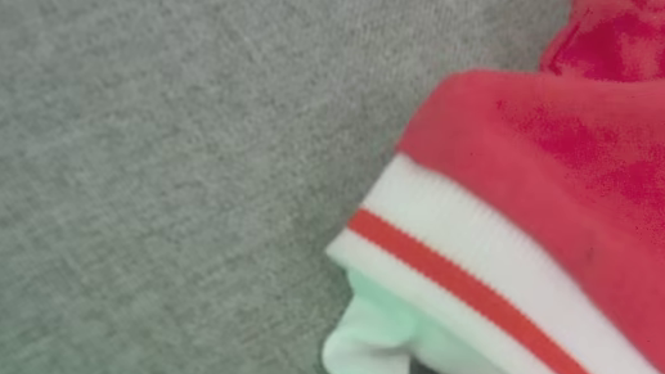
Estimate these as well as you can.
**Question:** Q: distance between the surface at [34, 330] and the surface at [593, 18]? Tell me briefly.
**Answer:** That's roughly 10.8 cm.

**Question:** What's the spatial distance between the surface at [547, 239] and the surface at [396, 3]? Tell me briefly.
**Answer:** Estimated: 5.7 cm.

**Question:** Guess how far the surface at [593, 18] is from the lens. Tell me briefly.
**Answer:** That's 11.8 cm.

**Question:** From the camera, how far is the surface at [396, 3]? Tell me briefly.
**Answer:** Depth: 12.9 cm.

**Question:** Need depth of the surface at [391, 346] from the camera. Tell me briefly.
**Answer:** About 9.8 cm.

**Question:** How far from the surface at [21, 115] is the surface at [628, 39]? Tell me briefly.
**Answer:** About 10.6 cm, straight-line.

